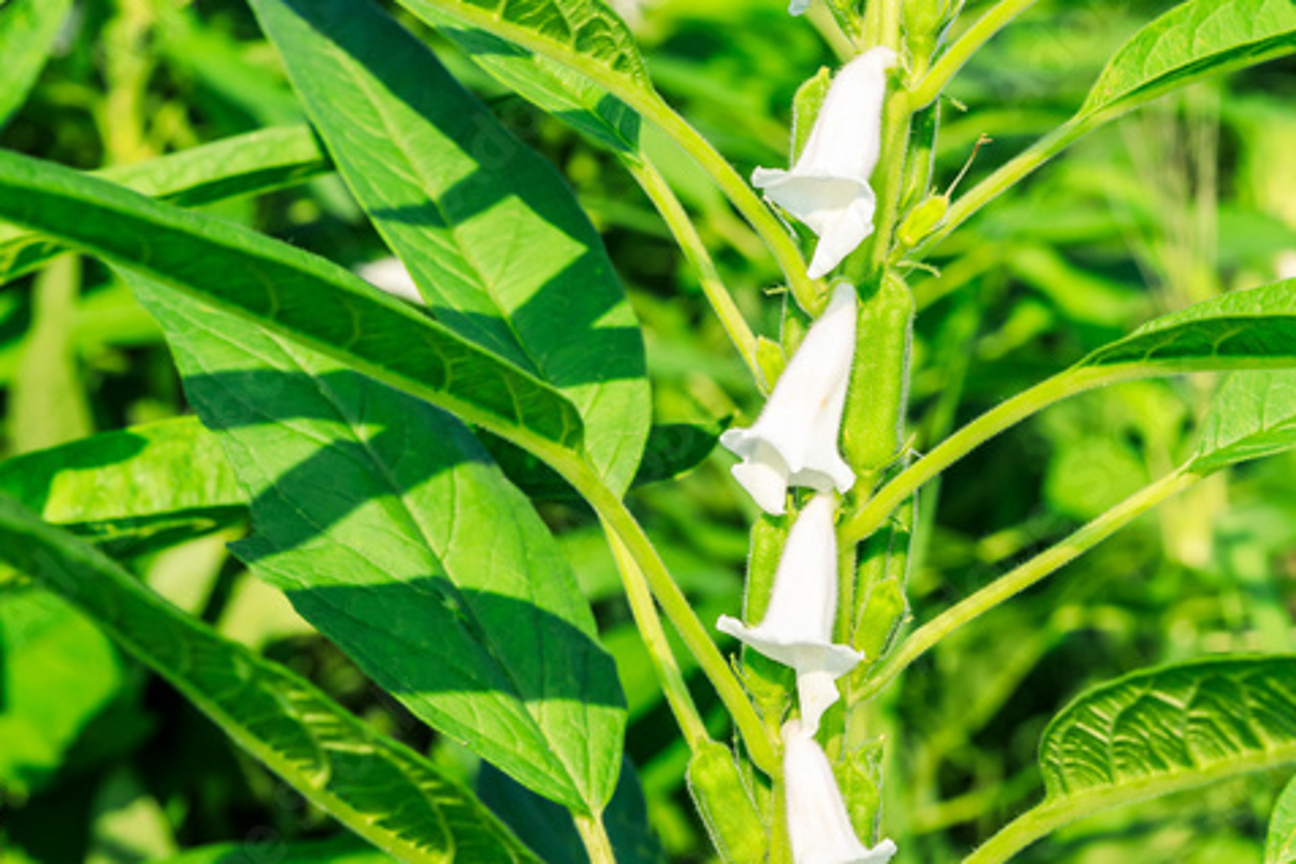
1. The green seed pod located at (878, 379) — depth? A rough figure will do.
Around 36cm
